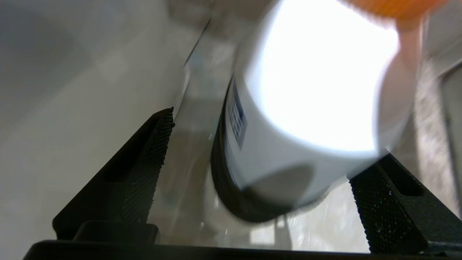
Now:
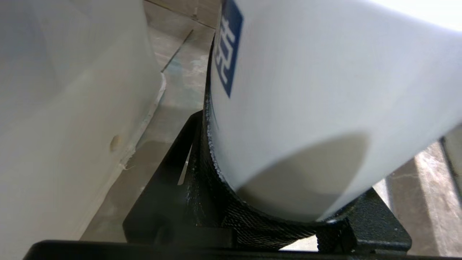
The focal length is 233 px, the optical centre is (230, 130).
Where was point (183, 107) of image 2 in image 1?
[205, 98]
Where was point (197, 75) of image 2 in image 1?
[216, 66]
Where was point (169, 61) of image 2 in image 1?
[191, 54]
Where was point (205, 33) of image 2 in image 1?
[222, 22]
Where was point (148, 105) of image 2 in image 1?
[175, 99]
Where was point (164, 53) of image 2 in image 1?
[185, 46]
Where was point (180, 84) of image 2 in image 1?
[201, 76]
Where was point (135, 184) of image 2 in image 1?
[169, 167]
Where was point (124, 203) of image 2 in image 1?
[162, 182]
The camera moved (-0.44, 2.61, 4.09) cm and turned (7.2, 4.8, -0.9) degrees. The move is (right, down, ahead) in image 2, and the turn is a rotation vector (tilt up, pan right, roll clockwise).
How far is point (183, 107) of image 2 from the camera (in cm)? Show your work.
Same point in image 1: (205, 98)
Lens distortion: small
With the camera's turn undone = (205, 98) rotated by (-7.2, -4.8, 0.9) degrees = (186, 127)
Shift in y = 127 - 107 = 20 px
Pixels from centre = 127 - 130 = -3 px
Depth = (focal length * move down - pixels from centre * move ahead) / shift = (233 * 2.61 - (-3) * 4.09) / 20 = (608.13 - (-12.27)) / 20 = 620.4 / 20 = 31.0 cm
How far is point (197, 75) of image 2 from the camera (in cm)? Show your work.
Same point in image 1: (216, 66)
Lens distortion: small
With the camera's turn undone = (216, 66) rotated by (-7.2, -4.8, 0.9) degrees = (198, 96)
Shift in y = 96 - 75 = 21 px
Pixels from centre = 96 - 130 = -34 px
Depth = (focal length * move down - pixels from centre * move ahead) / shift = (233 * 2.61 - (-34) * 4.09) / 21 = (608.13 - (-139.06)) / 21 = 747.19 / 21 = 35.6 cm
